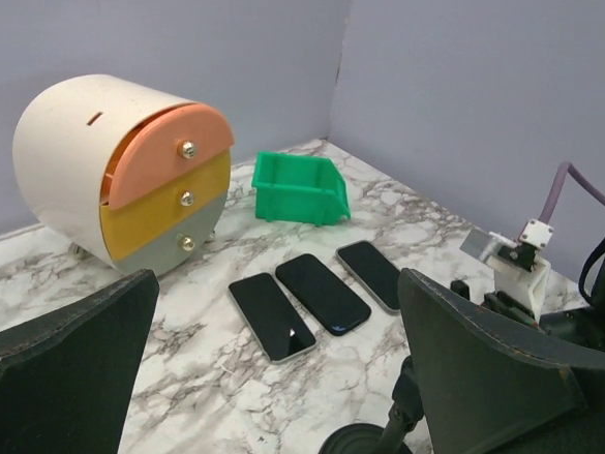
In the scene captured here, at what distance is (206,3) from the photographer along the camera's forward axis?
66.8 centimetres

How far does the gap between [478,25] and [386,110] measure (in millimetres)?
255

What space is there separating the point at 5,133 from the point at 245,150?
45.3 centimetres

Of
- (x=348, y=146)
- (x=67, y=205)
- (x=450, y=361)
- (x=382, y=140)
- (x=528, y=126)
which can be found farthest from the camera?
(x=348, y=146)

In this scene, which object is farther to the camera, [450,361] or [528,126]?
[528,126]

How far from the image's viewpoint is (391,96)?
0.89m

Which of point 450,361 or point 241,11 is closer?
point 450,361

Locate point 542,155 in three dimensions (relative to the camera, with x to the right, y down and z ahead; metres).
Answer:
(0.419, -0.124, 0.708)

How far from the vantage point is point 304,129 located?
100.4cm

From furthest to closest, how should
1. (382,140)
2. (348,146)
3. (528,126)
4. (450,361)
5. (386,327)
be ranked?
(348,146) → (382,140) → (528,126) → (386,327) → (450,361)

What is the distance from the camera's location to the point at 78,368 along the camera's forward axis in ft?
0.31

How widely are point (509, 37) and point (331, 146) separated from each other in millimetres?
454

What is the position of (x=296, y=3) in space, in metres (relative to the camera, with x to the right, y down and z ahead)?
(-0.012, -0.439, 0.791)

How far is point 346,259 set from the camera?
2.192 feet

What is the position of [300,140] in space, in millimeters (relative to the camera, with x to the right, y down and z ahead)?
(-5, -217, 1014)

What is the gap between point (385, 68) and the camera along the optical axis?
2.881 ft

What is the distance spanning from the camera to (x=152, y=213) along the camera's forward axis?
19.51 inches

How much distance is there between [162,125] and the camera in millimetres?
450

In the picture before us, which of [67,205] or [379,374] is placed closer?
[67,205]

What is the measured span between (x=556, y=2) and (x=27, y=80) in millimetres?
786

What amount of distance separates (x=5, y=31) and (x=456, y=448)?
2.167 ft

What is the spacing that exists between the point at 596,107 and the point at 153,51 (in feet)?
2.31

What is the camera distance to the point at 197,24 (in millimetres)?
677
